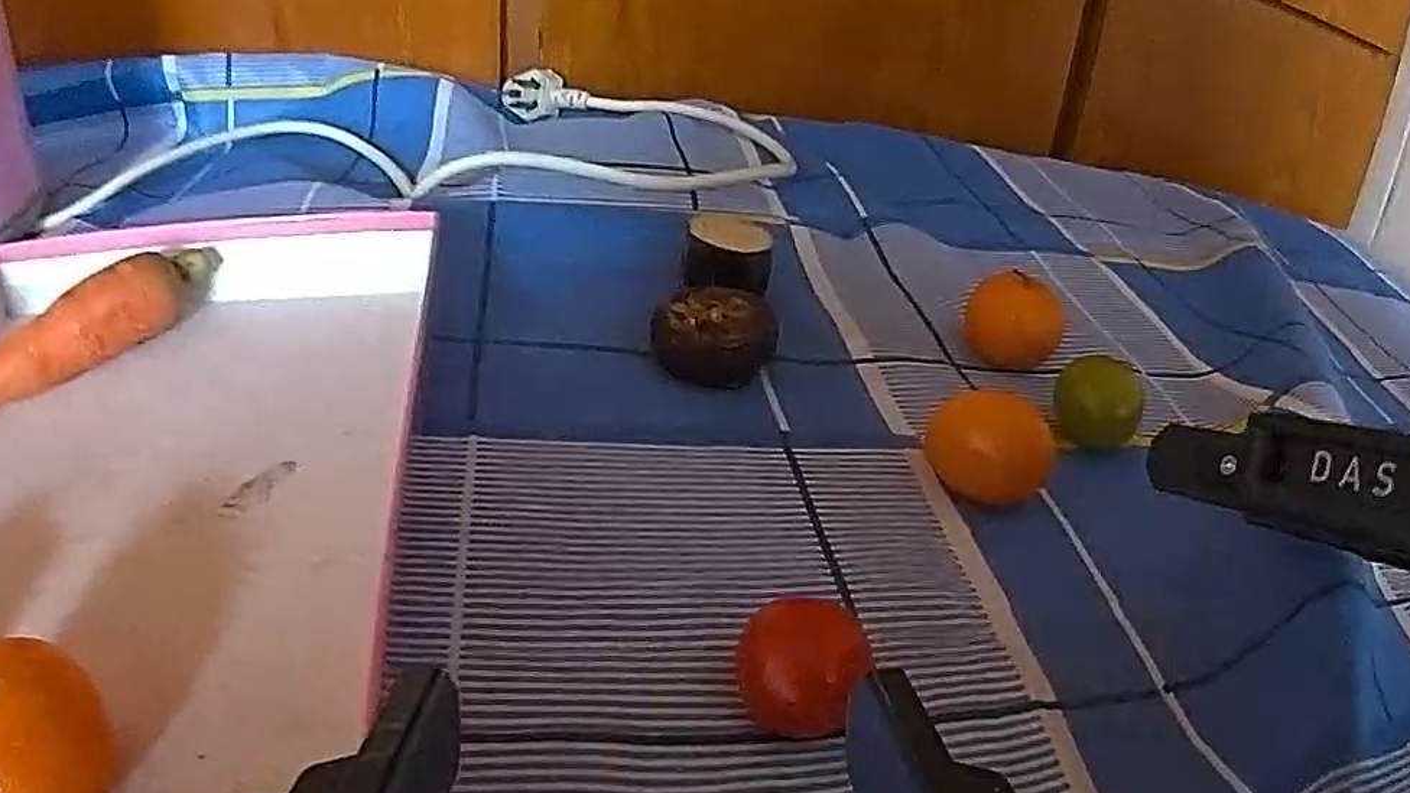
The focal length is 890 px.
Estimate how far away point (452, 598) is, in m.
0.203
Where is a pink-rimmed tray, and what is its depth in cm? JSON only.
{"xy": [188, 516], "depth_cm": 20.9}
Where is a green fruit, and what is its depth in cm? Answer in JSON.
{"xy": [1094, 399], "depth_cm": 27.3}
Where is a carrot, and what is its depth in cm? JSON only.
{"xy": [132, 301], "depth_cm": 25.7}
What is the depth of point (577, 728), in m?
0.176
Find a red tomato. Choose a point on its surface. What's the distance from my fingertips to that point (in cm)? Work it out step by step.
Where the fingertips would meet: pixel (647, 682), depth ≈ 13.1 cm
Red tomato: pixel (805, 653), depth ≈ 17.6 cm
Ahead = object depth - fingertip depth = 17.6 - 13.1 = 4.5 cm
Right of the fingertips ≈ 3.2 cm
Down from the fingertips ≈ 0.6 cm
Total distance = sqrt(ahead^2 + right^2 + down^2) = sqrt(4.5^2 + 3.2^2 + 0.6^2) = 5.6 cm
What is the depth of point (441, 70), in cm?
49.4
